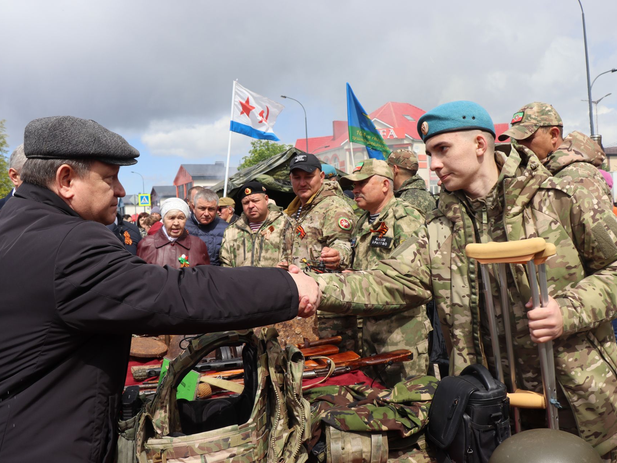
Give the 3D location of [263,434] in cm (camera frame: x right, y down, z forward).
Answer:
(-15, 69, 161)

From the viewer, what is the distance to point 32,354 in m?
1.42

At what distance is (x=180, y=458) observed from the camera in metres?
1.48

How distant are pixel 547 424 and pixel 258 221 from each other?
13.6 ft

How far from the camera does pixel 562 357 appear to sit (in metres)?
1.93

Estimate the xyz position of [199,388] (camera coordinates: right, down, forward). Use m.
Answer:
(-0.53, 0.76, 2.28)

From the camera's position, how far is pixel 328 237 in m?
4.99

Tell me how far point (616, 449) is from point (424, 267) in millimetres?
1128

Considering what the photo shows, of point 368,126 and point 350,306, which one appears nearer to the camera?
point 350,306

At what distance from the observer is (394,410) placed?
2.03m

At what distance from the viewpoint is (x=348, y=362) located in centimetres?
296

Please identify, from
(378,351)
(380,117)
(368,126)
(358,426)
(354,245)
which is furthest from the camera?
(380,117)

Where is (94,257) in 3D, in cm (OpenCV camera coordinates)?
(-65, 8, 143)

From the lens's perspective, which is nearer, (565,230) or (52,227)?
(52,227)

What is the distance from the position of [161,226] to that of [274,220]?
1.62m

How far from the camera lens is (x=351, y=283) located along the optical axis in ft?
7.89

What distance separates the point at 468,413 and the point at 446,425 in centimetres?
10

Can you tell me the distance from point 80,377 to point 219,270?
0.54 m

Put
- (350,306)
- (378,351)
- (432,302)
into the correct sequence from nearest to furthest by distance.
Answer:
(350,306) < (378,351) < (432,302)

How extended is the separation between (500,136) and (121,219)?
6.25 metres

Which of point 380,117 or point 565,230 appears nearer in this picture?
point 565,230

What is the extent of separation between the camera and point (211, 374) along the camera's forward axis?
272 cm

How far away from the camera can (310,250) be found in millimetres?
5102
